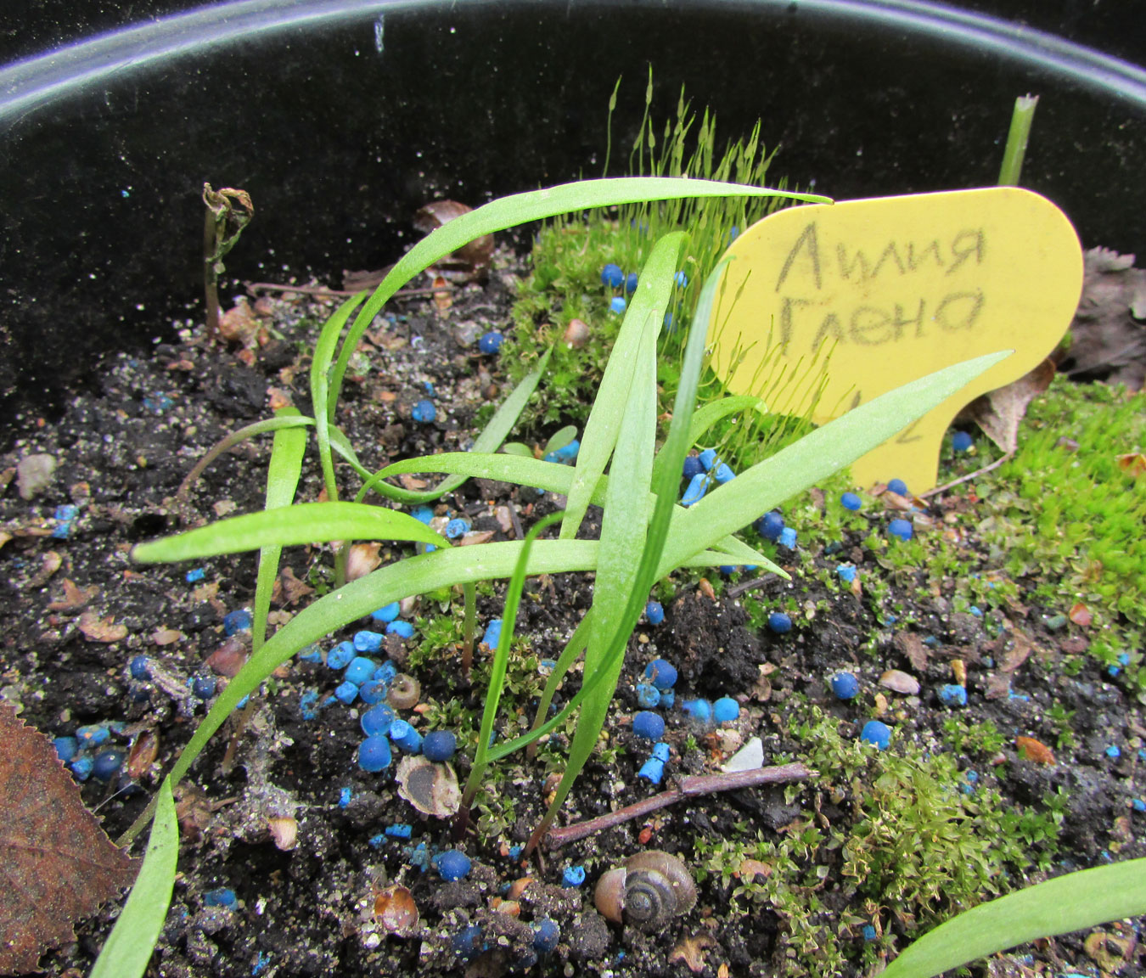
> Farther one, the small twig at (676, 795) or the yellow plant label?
The yellow plant label.
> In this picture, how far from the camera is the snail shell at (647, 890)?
Roughly 88 mm.
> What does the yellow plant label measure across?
Roughly 42 mm.
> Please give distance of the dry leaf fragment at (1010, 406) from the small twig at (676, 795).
Roughly 71 mm.
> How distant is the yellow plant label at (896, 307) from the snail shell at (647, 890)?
Roughly 69 mm.
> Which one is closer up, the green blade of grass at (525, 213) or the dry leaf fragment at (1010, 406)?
The green blade of grass.
